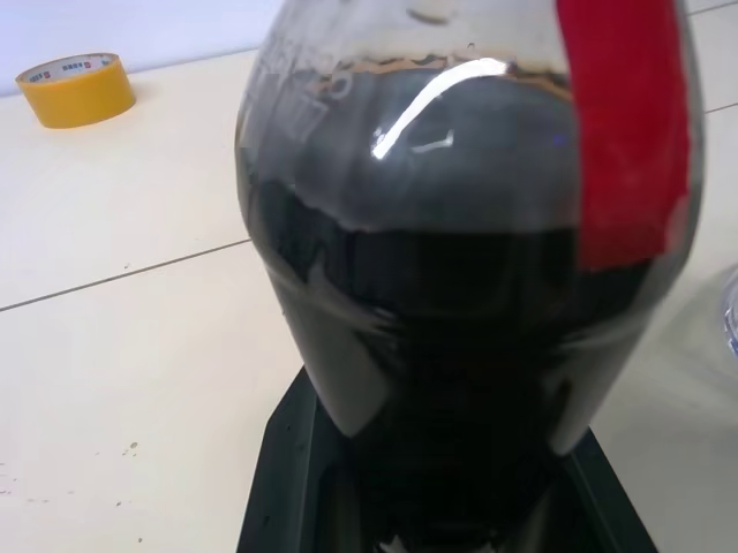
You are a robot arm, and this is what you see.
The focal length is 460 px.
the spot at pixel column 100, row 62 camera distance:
0.420 m.
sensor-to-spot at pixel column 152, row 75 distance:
0.479 m.
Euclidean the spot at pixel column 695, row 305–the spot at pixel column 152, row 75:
0.523 m.
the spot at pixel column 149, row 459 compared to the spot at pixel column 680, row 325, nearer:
The spot at pixel column 149, row 459.
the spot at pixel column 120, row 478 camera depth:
0.148 m.
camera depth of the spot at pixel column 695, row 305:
0.186 m.
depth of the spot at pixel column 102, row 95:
0.389 m.
